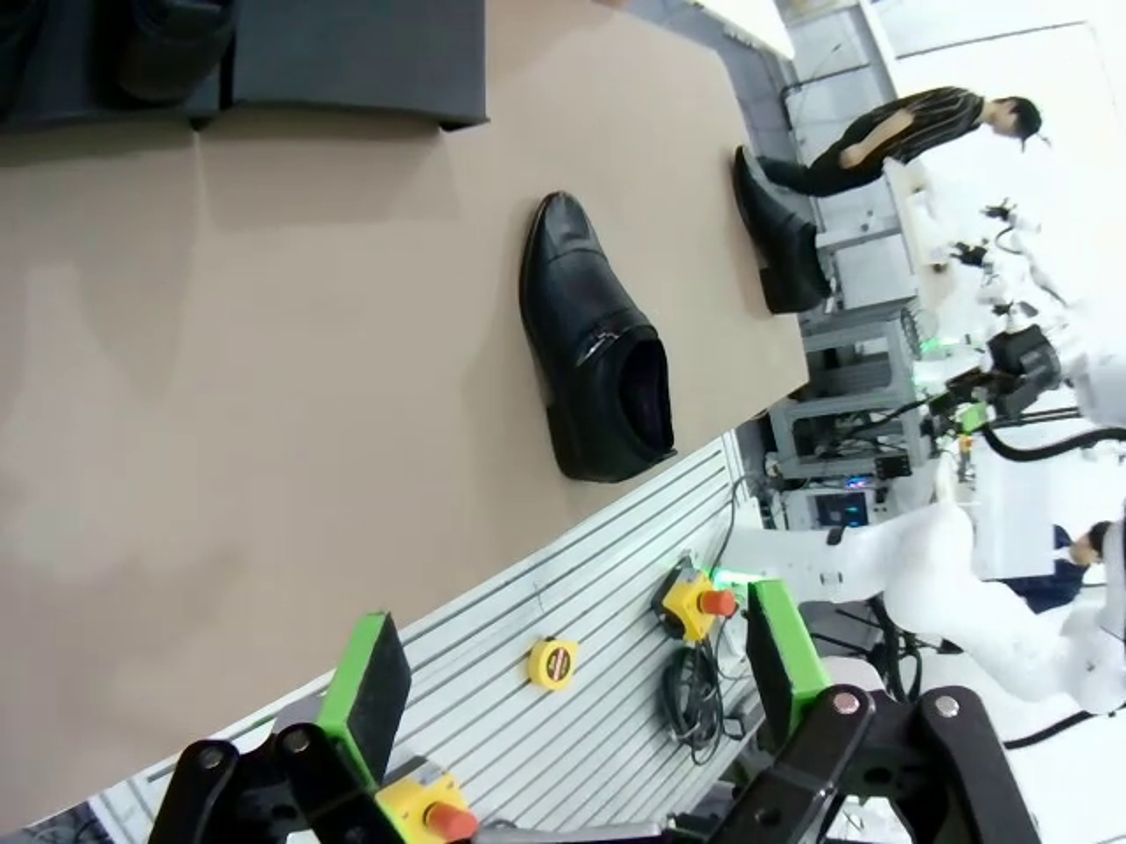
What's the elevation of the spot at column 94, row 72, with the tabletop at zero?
Around 68 millimeters.
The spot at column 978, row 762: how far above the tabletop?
Around 391 millimeters.
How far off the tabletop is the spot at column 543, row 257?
Around 23 millimeters.
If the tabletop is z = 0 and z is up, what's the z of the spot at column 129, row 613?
Around 0 millimeters.
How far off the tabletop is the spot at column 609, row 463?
Around 55 millimeters.
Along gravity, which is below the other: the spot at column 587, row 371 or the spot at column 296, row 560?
The spot at column 296, row 560.
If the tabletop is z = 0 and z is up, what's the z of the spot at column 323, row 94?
Around 63 millimeters.
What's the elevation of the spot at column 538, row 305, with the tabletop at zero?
Around 19 millimeters.
